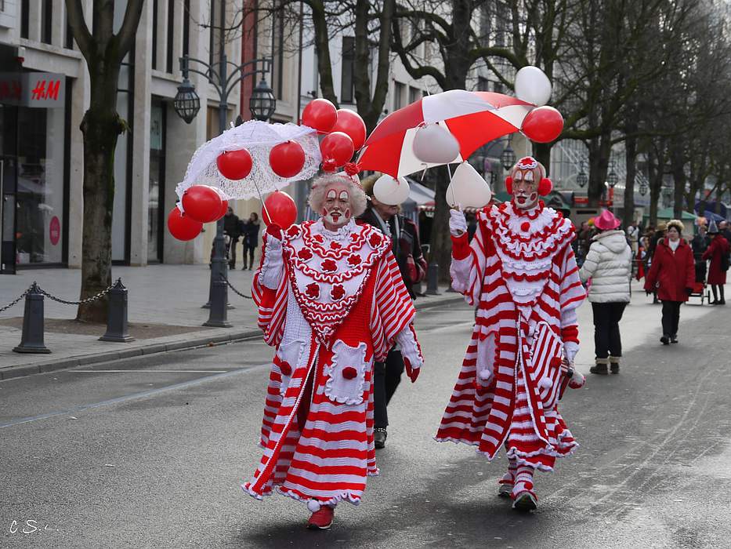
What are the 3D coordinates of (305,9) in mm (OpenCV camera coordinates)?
(-1941, -8645, 38256)

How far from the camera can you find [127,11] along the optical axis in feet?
53.8

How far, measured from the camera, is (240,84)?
36.2m

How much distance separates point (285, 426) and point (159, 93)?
28079mm

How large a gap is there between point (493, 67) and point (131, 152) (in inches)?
405

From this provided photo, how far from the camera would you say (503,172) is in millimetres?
60135

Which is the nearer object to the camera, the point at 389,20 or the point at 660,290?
the point at 660,290

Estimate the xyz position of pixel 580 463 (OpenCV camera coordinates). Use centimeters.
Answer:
(137, 120, 748)

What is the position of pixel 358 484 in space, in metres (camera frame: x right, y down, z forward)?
(-0.03, 1.00, 5.60)

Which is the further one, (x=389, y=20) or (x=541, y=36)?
(x=541, y=36)

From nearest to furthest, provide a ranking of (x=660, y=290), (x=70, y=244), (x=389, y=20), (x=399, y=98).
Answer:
(x=660, y=290)
(x=389, y=20)
(x=70, y=244)
(x=399, y=98)

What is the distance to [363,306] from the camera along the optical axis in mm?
5832

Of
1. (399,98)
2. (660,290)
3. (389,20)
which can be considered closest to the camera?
(660,290)

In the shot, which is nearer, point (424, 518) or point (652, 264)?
point (424, 518)

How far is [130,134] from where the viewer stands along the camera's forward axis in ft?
105

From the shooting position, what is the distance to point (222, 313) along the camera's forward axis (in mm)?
16913

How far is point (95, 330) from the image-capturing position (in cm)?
1546

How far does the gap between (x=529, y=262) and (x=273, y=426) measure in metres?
1.74

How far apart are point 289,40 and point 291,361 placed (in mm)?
34922

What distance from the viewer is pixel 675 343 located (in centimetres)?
1625

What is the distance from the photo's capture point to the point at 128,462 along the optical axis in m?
7.18

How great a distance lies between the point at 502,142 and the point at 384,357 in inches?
1980

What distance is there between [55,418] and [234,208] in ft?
95.5
